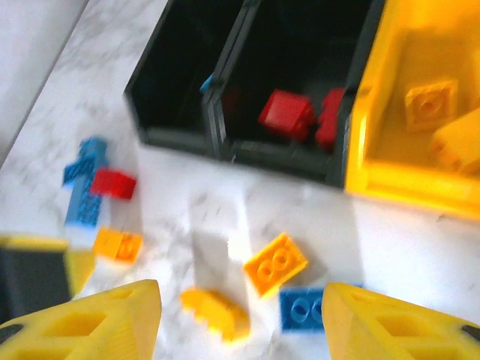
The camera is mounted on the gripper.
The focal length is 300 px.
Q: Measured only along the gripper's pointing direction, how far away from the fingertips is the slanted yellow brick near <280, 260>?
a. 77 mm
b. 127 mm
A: b
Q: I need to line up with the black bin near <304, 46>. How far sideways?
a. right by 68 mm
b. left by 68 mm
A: a
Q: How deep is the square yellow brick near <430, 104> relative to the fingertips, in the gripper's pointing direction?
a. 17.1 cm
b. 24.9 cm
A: a
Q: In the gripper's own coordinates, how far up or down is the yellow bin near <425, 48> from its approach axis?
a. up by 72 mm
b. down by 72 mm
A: a
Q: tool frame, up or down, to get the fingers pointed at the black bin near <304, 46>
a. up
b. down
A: a
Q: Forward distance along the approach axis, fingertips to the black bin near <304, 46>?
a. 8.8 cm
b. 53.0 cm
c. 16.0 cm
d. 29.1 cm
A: d
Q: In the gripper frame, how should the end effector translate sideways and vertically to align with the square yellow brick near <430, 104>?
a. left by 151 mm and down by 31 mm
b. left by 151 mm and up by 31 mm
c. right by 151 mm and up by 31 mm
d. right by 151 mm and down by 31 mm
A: c
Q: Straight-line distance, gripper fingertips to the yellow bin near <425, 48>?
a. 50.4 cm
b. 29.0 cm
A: b
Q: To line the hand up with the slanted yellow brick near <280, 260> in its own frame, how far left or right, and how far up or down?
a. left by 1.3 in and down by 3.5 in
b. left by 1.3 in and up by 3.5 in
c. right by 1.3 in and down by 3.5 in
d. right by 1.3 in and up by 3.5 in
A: c
